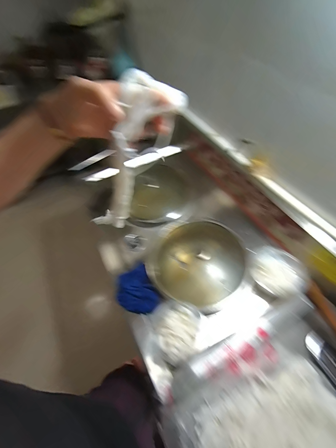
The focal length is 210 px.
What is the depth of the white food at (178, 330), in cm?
56.6
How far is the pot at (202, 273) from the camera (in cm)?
72.0
